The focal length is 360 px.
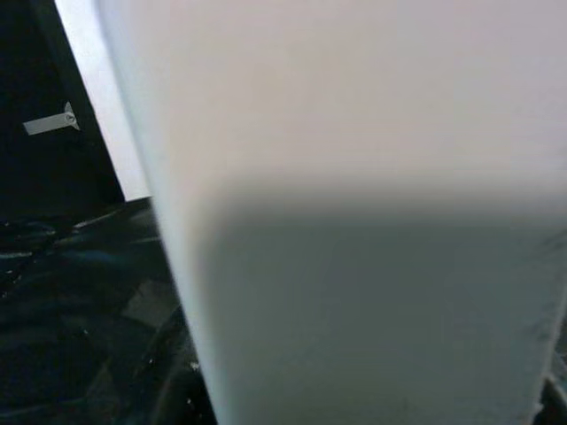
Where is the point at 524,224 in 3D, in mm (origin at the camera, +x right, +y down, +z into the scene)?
(36, 2, 54)

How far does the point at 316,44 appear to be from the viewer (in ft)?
0.137

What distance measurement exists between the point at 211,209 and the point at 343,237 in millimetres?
20

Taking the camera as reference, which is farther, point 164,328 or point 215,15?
point 164,328

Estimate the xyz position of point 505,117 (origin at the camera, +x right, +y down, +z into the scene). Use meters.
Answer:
(0.028, -0.012, 0.046)

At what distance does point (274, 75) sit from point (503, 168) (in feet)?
0.112

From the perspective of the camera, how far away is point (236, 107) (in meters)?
0.046

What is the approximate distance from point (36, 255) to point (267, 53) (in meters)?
0.452

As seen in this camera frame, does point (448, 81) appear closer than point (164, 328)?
Yes

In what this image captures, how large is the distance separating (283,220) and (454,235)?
0.027 meters

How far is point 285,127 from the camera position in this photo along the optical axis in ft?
0.157

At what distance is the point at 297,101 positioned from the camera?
0.151ft

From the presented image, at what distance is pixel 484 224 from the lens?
0.055 m

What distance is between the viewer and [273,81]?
0.044 metres

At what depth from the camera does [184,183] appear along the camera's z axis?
0.168 feet

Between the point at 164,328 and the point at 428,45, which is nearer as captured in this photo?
the point at 428,45

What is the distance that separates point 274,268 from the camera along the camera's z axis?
0.058 meters

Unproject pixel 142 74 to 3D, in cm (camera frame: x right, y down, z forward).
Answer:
(-1.8, -1.7, 4.5)

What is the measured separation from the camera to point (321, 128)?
47mm

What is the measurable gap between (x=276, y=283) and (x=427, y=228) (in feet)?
0.082

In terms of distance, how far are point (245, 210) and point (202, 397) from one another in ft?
0.116
